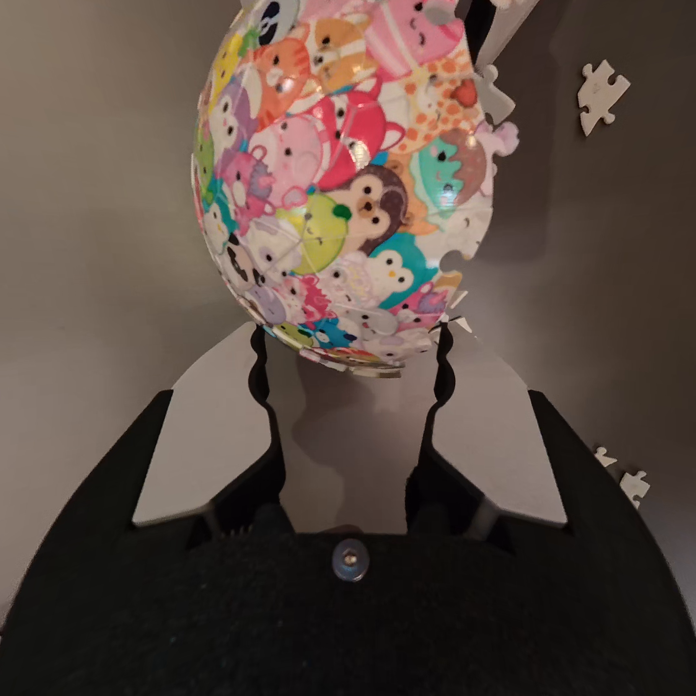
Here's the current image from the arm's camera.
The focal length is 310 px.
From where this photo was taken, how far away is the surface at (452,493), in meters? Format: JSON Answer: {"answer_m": 0.067}
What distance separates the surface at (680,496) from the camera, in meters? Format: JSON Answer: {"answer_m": 0.237}
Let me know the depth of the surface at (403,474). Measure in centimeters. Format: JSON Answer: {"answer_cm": 21.6}
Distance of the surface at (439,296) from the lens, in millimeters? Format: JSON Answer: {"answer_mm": 74}
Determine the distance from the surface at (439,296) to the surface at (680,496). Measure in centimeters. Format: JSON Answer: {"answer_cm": 31.7}
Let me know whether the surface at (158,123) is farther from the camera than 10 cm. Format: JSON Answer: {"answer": true}
